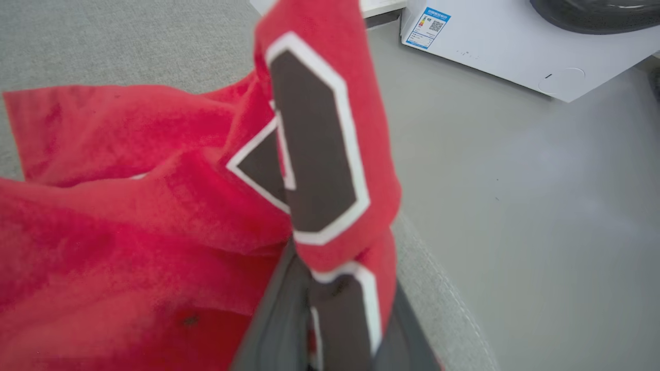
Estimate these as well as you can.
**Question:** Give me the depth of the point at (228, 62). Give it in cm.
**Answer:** Approximately 18.0cm.

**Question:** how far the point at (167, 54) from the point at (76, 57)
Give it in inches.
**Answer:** Around 2.1in.

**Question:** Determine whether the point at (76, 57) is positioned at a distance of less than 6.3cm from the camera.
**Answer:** No.

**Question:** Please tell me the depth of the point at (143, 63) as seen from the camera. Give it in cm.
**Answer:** Its depth is about 16.0cm.

